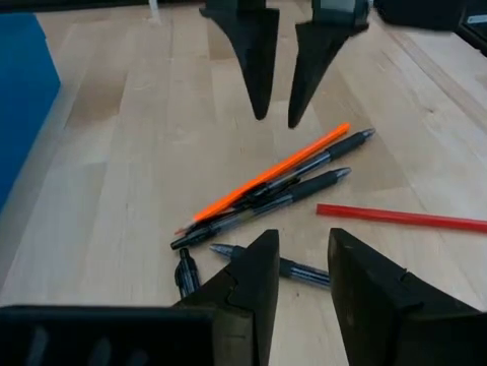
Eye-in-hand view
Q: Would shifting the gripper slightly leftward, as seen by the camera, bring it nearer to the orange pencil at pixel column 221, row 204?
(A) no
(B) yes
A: B
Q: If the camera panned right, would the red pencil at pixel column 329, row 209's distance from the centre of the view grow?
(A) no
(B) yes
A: A
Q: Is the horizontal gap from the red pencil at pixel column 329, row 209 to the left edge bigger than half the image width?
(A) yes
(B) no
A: A
